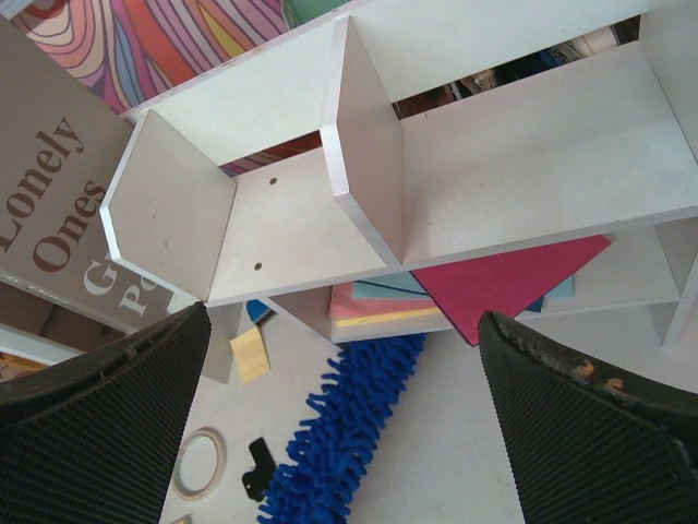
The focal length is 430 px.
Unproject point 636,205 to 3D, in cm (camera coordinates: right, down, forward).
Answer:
(17.1, -3.6, 25.4)

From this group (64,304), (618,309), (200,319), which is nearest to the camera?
(200,319)

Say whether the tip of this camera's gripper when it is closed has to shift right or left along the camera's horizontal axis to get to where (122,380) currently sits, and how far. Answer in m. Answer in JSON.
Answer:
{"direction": "left", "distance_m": 0.047}

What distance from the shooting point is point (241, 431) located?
1.980ft

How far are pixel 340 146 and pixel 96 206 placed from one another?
0.226 meters

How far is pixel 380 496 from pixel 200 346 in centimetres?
42.0

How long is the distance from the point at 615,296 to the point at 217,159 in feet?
1.244

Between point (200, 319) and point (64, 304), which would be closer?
point (200, 319)

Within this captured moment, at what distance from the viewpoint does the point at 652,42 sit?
28.4cm

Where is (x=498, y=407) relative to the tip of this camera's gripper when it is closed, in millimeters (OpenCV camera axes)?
(48, 26, -18)

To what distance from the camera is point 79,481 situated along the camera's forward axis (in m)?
0.079

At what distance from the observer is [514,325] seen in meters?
0.125

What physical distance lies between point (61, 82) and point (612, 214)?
39.9cm

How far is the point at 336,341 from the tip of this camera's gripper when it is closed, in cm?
31.9

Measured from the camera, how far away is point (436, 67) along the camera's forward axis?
325 mm

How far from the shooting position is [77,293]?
0.336 meters

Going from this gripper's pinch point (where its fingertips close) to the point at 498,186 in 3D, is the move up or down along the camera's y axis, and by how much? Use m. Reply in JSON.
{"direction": "up", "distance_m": 0.074}

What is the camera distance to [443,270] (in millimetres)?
421

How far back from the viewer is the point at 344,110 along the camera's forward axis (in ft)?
0.837

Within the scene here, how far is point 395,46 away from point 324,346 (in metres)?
0.408

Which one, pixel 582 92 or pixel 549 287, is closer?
pixel 582 92

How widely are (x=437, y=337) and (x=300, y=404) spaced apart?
0.675ft

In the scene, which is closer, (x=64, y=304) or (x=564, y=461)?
(x=564, y=461)

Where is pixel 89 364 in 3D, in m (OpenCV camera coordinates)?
(-0.055, 0.021, 0.092)

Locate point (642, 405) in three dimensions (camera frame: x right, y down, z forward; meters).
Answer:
(0.048, 0.023, 0.070)

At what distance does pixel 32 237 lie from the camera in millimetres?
308

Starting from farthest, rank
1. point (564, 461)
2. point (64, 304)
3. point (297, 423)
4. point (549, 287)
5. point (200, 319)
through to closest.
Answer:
1. point (297, 423)
2. point (549, 287)
3. point (64, 304)
4. point (200, 319)
5. point (564, 461)
